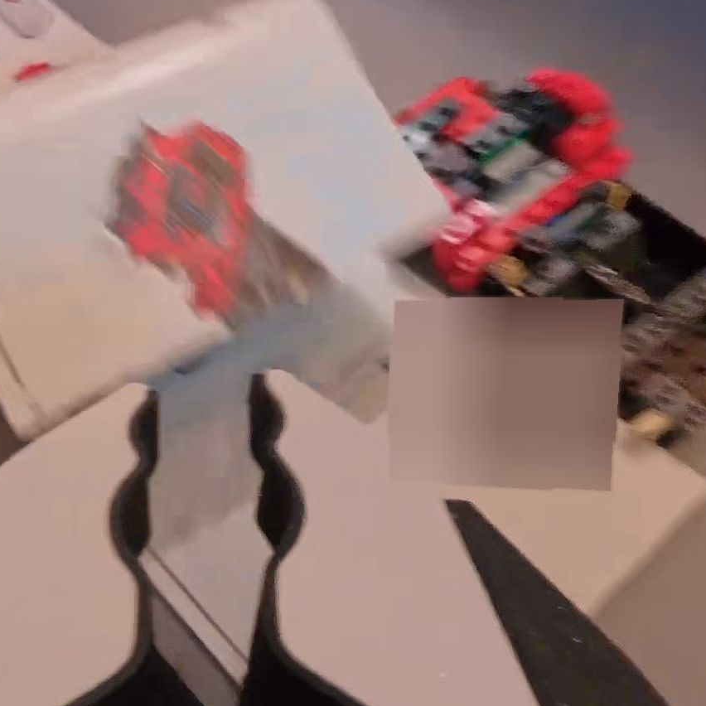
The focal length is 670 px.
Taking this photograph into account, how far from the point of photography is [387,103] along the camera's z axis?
26.8 cm

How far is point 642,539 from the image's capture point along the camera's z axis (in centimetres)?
19.1

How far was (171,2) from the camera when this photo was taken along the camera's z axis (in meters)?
0.30

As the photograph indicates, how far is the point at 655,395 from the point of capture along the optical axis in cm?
19.8

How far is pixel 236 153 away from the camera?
7.11 inches

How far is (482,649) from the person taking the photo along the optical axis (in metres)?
0.07

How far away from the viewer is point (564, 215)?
229 millimetres
